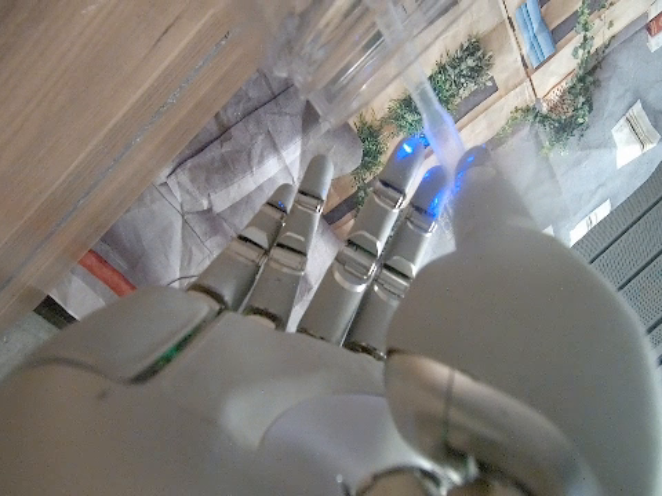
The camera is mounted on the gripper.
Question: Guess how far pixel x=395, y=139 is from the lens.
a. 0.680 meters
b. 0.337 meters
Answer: a.

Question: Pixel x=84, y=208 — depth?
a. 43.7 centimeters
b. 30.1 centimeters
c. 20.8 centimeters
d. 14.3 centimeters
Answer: a.

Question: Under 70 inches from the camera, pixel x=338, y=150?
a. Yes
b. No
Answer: a.

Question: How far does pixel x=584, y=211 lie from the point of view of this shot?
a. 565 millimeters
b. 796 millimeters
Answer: b.

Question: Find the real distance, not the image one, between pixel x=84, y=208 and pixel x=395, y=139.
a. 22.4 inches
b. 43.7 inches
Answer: a.

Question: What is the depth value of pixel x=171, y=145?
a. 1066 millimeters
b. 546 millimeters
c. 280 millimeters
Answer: b.

